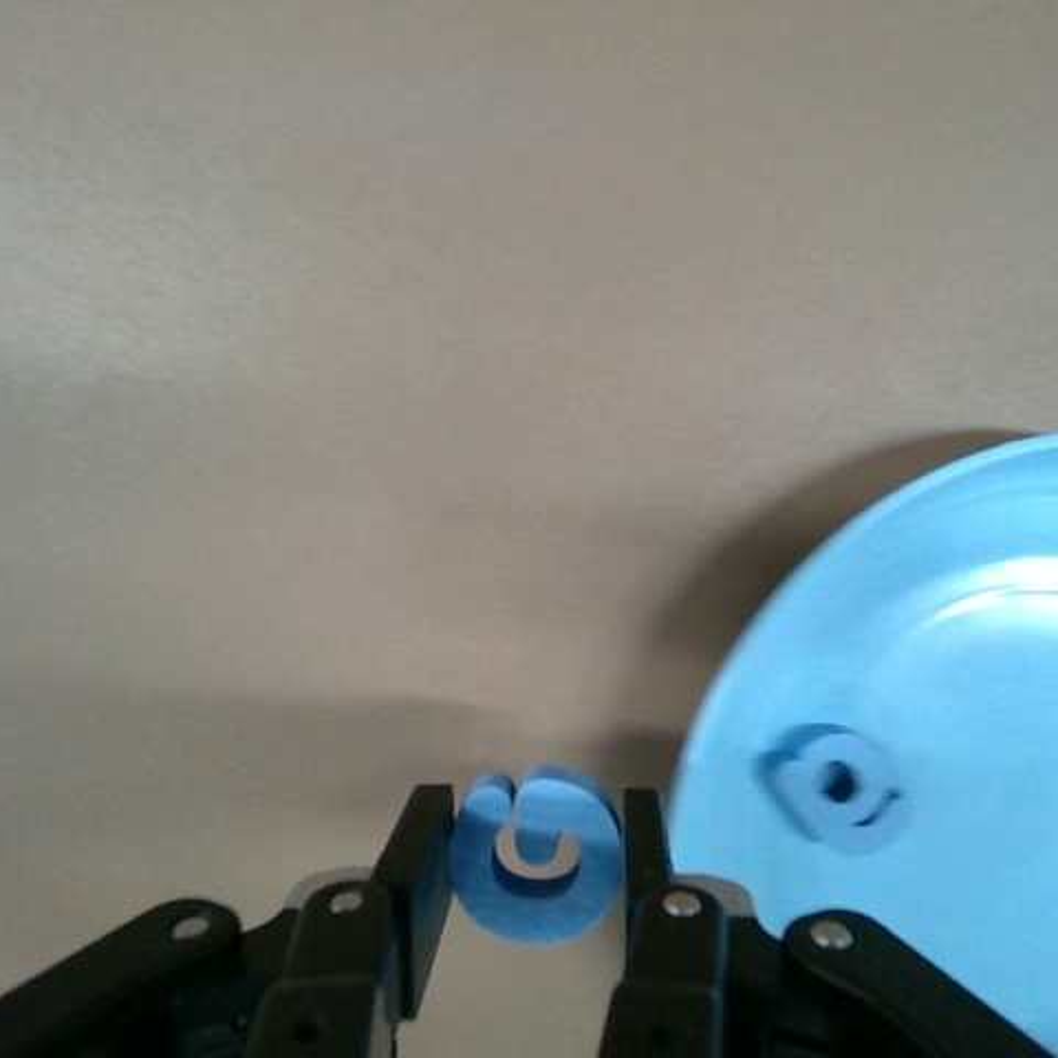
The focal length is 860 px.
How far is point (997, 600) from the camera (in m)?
0.21
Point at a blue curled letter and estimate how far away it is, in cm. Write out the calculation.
Position in the image: (534, 849)
Edge pixels: (536, 768), (536, 942)
Apparent size = 942 - 768 = 174 px
Physical size ≈ 3.2 cm
Distance from the camera = focal length * physical size / apparent size = 860 * 3.2 / 174 = 15.8 cm
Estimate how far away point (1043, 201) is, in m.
0.20
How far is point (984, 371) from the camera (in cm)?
20.9
